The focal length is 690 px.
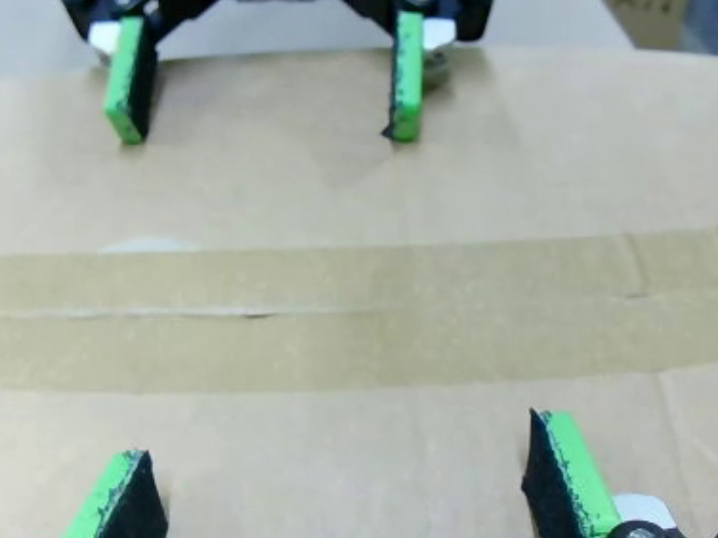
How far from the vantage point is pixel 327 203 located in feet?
0.663

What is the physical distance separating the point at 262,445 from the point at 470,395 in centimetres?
5.0

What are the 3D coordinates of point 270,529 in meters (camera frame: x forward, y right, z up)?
(0.140, -0.018, -0.056)

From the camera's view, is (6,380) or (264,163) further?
(264,163)

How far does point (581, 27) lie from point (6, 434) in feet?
1.503

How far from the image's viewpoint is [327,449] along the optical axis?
0.502 feet

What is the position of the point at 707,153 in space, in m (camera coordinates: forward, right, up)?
(0.219, 0.121, 0.040)

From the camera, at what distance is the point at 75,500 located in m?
0.142

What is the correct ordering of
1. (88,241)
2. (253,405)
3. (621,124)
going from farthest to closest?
(621,124)
(88,241)
(253,405)

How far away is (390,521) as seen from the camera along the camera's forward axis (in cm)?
14.2

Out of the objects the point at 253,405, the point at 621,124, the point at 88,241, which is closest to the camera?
the point at 253,405

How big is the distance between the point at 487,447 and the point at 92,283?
11.3 cm

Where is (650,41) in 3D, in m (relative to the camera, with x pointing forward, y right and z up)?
(1.862, 0.866, 0.672)

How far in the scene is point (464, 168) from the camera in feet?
0.696

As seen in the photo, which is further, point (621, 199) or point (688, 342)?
point (621, 199)

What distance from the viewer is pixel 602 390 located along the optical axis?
6.41 inches

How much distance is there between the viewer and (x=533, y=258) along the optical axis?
189mm

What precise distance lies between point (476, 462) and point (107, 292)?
106mm

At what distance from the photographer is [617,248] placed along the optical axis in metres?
0.192

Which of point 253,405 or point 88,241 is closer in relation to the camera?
point 253,405

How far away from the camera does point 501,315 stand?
0.177 metres

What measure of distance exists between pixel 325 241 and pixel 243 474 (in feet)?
0.233

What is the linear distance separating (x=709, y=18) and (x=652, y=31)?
0.615 m
